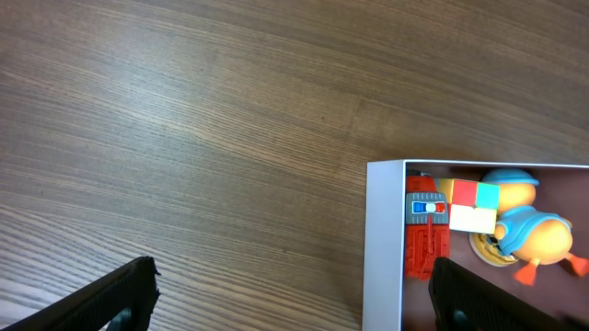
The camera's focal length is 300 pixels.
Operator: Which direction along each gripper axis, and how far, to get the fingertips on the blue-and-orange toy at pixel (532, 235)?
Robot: 22.4 cm right, 11.0 cm down, 15.2 cm forward.
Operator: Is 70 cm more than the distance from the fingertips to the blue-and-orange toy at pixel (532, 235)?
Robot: Yep.
